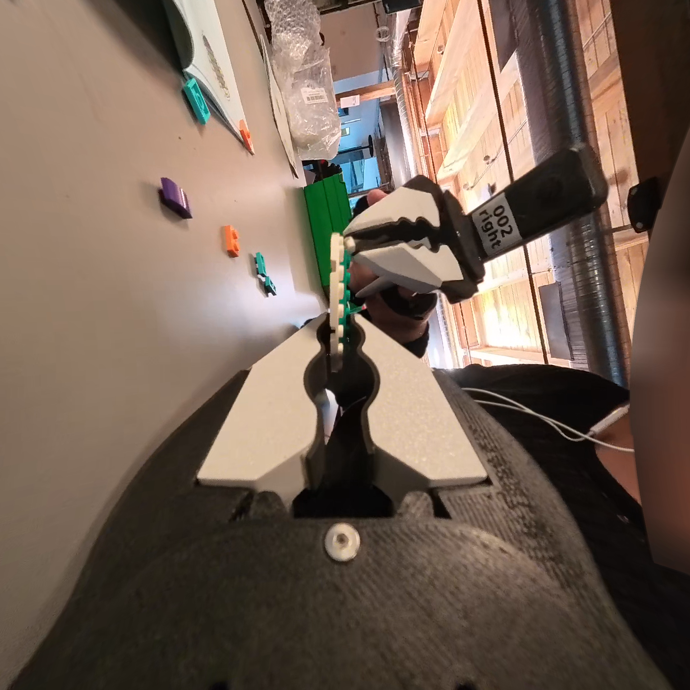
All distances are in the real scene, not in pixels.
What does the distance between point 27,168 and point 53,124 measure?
0.02 meters

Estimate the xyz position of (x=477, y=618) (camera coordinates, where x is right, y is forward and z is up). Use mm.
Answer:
(19, 42, -40)

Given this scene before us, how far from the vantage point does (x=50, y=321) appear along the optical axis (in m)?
0.06

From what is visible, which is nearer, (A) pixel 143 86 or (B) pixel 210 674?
(B) pixel 210 674

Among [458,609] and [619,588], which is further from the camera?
[619,588]

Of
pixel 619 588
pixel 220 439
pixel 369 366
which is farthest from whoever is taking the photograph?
pixel 619 588

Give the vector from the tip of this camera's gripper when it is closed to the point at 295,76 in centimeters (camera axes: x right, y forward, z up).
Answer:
(-10.0, 43.1, 52.6)

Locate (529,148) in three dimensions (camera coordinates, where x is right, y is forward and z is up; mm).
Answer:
(2087, 3280, 2221)

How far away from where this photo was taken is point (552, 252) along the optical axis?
247.9cm

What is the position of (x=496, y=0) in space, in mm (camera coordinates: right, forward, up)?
(1346, 2573, 3065)

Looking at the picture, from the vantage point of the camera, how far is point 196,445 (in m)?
0.07

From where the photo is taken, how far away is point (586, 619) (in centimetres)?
4.5

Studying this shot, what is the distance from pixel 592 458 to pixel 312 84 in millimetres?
761

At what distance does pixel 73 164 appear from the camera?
7.3cm

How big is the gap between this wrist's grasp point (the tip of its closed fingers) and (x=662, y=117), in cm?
286.4

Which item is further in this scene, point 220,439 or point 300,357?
point 300,357

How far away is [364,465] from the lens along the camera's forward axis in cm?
23.4

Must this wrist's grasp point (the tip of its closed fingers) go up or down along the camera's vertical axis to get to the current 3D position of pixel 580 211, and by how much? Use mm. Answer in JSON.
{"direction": "up", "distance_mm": 71}

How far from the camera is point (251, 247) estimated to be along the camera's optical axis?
20.7 centimetres

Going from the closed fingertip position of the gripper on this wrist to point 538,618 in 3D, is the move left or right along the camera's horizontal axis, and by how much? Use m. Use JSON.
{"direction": "right", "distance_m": 0.028}

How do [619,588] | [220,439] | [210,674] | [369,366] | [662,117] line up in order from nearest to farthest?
[210,674], [220,439], [369,366], [619,588], [662,117]

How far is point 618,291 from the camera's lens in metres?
2.17

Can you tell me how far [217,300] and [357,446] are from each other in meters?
0.17

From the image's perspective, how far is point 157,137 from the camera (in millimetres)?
114

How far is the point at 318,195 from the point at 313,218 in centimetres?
5.8

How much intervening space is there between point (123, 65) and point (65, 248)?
0.08 m

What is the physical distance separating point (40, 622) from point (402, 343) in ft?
0.90
